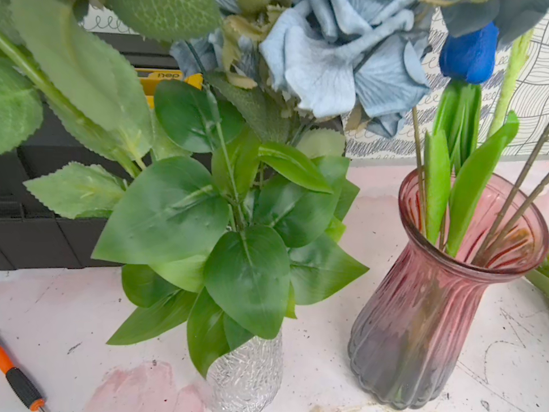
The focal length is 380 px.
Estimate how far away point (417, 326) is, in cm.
29.2
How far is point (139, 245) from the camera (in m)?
0.17
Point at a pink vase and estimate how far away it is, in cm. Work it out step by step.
Location: (410, 328)
Edges: (354, 372), (504, 180)
Size in pixels = sqrt((504 - 354)^2 + (372 - 180)^2) = 244 px
Actual size ≈ 20.9 cm
Depth = focal length * actual size / size in pixels = 380 * 20.9 / 244 = 32.5 cm
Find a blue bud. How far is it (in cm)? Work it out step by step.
Location: (467, 59)
Edges: (442, 48), (494, 55)
Size in pixels = sqrt((494 - 442)^2 + (55 - 48)^2) = 52 px
Actual size ≈ 3.0 cm
Depth = focal length * actual size / size in pixels = 380 * 3.0 / 52 = 21.9 cm
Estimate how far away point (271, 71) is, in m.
0.18
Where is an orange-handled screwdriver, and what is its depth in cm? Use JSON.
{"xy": [21, 385], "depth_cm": 34.8}
